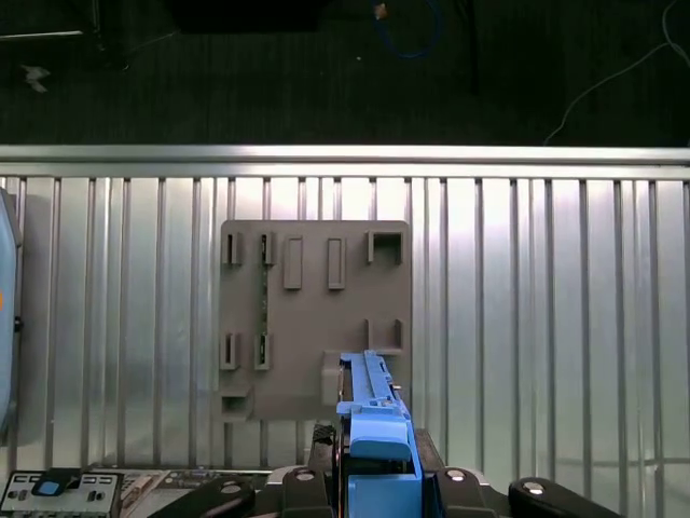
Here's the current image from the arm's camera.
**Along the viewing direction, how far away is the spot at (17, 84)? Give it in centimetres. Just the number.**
128

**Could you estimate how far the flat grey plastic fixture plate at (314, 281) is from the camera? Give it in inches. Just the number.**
18

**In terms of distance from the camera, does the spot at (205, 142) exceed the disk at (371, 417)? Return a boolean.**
true

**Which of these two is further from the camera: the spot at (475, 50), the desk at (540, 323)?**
spot at (475, 50)

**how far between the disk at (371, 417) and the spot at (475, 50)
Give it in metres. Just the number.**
1.39

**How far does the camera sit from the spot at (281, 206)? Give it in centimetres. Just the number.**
48

